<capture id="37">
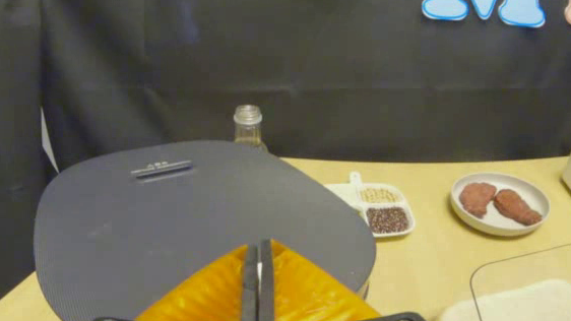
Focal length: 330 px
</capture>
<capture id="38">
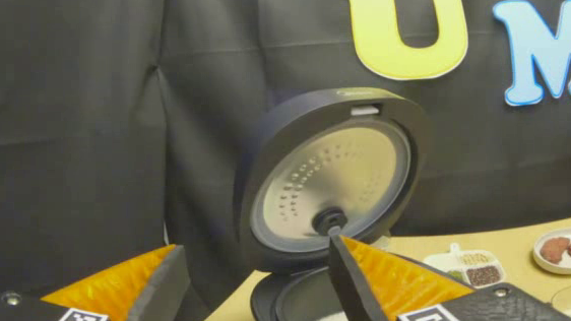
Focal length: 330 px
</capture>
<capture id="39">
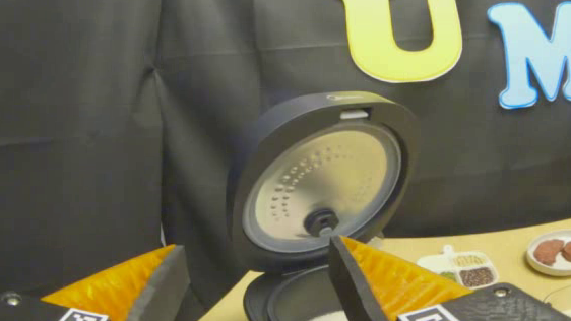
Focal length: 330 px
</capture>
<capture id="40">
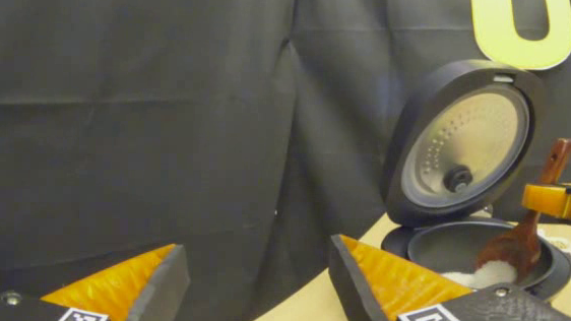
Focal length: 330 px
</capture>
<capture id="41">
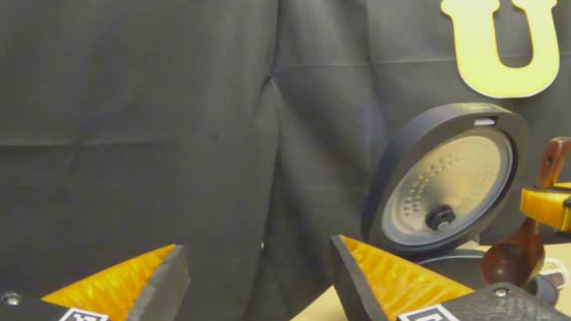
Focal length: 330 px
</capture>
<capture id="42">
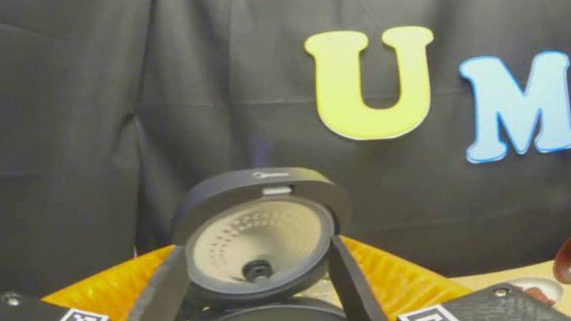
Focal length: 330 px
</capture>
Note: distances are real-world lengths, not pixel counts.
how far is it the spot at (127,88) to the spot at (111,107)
0.101 meters
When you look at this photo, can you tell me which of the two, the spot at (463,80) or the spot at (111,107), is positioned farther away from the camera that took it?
The spot at (111,107)
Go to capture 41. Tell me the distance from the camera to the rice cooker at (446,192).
0.442 meters
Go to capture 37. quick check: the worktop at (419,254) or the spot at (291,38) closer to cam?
The worktop at (419,254)
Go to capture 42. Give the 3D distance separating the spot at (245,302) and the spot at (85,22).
0.936 meters
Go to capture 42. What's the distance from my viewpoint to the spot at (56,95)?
0.698 meters
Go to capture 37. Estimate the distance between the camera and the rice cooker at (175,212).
0.229 meters
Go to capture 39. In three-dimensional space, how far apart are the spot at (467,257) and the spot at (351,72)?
0.608 meters
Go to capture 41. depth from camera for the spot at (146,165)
0.708 meters
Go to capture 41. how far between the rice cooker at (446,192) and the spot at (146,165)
0.616 meters
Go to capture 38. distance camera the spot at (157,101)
0.912 meters
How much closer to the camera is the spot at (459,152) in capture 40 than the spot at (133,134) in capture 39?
0.415 meters
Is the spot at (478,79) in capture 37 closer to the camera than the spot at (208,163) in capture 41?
Yes
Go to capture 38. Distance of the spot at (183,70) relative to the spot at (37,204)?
0.603 meters
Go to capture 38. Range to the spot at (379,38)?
0.753 meters
